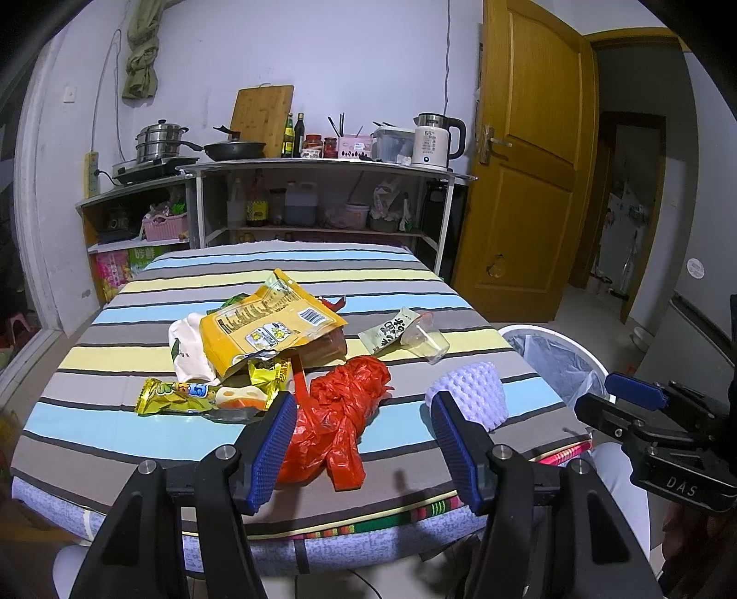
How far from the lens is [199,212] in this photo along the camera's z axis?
3.042 ft

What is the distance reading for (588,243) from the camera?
214.3cm

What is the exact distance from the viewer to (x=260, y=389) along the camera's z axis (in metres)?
0.201

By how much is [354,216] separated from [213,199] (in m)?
0.675

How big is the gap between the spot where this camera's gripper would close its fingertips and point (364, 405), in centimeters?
6.3

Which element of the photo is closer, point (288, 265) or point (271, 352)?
point (271, 352)

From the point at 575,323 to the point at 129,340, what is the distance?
222.8 cm

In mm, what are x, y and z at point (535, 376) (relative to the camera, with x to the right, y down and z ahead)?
(199, 64, 283)

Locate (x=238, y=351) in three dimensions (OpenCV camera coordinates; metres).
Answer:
(-0.105, 0.024, 0.218)

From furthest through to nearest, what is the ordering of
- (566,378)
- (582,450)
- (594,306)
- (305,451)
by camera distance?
(594,306), (566,378), (582,450), (305,451)

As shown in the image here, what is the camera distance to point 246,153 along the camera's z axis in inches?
38.23

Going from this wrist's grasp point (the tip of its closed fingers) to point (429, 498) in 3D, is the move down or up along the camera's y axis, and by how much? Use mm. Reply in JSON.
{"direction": "down", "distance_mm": 76}

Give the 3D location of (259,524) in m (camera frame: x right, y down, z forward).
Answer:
(-0.063, 0.121, 0.129)

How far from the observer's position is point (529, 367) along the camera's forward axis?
299 mm

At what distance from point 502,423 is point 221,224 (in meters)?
1.391

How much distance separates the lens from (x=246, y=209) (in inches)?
47.79

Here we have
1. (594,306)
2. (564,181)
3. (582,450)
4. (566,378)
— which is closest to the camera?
(582,450)

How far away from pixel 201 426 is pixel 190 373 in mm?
49

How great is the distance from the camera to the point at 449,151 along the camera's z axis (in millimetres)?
950

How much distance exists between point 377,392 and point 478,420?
81mm

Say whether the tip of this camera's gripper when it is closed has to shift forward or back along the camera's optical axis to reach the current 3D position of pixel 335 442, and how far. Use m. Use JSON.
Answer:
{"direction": "forward", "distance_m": 0.035}

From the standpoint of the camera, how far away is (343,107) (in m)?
1.135

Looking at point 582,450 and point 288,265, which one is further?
point 288,265

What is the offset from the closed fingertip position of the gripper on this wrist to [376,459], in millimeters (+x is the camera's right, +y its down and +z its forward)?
(8, 64, 56)

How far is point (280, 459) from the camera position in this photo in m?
0.091

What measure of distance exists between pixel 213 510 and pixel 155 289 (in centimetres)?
46.1
